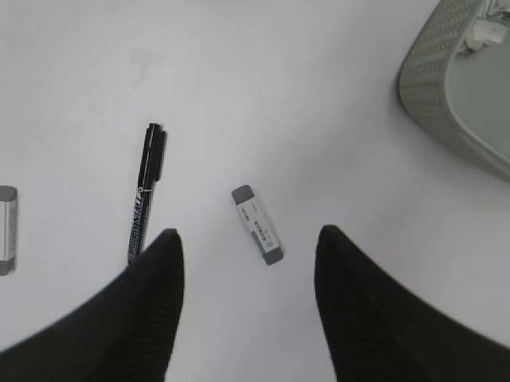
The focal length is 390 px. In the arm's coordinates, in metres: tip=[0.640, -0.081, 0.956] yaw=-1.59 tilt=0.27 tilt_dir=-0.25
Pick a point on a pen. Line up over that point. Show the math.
Pen: at (151, 163)
Going straight down, the gripper lands at: (233, 171)
Gap right in the picture ≈ -0.059 m
Gap up in the picture ≈ 0.008 m
Picture right, in the arm's axes = (cos(yaw), sin(yaw)) = (cos(-1.59), sin(-1.59)) = (-0.019, -1.000)
Picture up, in the arm's axes = (-sin(yaw), cos(yaw)) = (1.000, -0.019)
Move = gap right · picture right + gap up · picture up = -0.059 · (-0.019, -1.000) + 0.008 · (1.000, -0.019) = (0.009, 0.059) m
Goal = tip + move = (0.640, -0.081) + (0.009, 0.059) = (0.649, -0.022) m
Distance to move = √(0.009² + 0.059²) = 0.060 m
Lined up already (within 0.02 m)? 0.060 ≥ 0.02, so no
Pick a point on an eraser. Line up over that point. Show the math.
Eraser: at (263, 232)
Going straight down, the gripper lands at: (233, 171)
Gap right in the picture ≈ 0.022 m
Gap up in the picture ≈ -0.047 m
Picture right, in the arm's axes = (cos(yaw), sin(yaw)) = (cos(-1.59), sin(-1.59)) = (-0.019, -1.000)
Picture up, in the arm's axes = (-sin(yaw), cos(yaw)) = (1.000, -0.019)
Move = gap right · picture right + gap up · picture up = 0.022 · (-0.019, -1.000) + (-0.047) · (1.000, -0.019) = (-0.047, -0.021) m
Goal = tip + move = (0.640, -0.081) + (-0.047, -0.021) = (0.593, -0.102) m
Distance to move = √((-0.047)² + (-0.021)²) = 0.051 m
Lined up already (within 0.02 m)? 0.051 ≥ 0.02, so no
